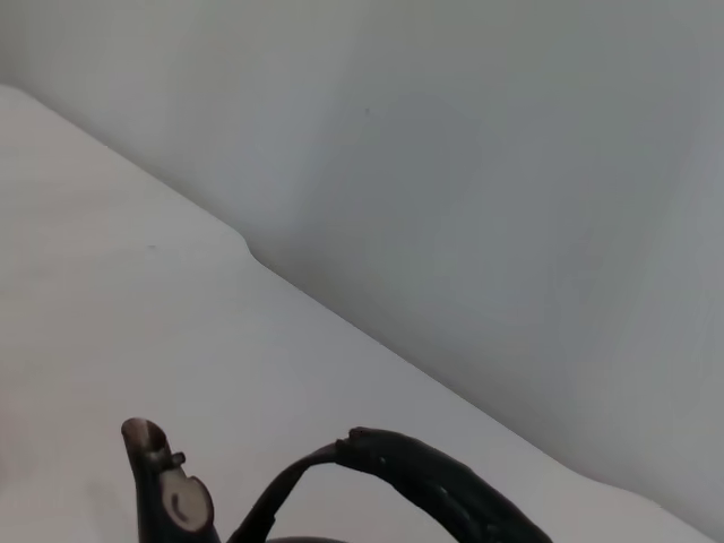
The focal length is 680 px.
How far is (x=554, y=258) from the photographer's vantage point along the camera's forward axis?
480 mm

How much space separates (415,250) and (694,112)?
0.22 metres

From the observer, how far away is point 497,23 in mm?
469

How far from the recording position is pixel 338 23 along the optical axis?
540 millimetres

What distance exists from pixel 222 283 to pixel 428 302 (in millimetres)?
164

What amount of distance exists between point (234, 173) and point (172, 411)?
296 millimetres

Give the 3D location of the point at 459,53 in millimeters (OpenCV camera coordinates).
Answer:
(64, -156, 488)

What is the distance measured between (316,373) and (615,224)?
0.22 m

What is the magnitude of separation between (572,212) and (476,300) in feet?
0.33

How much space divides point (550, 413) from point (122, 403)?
0.30 meters

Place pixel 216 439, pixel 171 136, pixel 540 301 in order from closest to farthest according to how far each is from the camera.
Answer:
pixel 216 439, pixel 540 301, pixel 171 136

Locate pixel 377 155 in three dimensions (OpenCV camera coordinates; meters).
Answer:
(0.006, -0.094, 0.544)

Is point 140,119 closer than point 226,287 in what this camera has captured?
No

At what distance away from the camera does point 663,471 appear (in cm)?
46.9

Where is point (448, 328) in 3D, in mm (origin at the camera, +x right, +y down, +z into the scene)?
(62, 44, 538)

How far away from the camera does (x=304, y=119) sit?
57.8 cm

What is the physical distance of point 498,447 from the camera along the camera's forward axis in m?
0.46

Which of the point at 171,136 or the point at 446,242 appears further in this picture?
the point at 171,136

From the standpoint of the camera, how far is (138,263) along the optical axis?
0.53 metres

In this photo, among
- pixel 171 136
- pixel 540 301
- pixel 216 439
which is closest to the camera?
pixel 216 439

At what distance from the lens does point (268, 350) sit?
479 mm

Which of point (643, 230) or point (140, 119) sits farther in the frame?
point (140, 119)

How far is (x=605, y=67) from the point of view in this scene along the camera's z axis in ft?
1.43
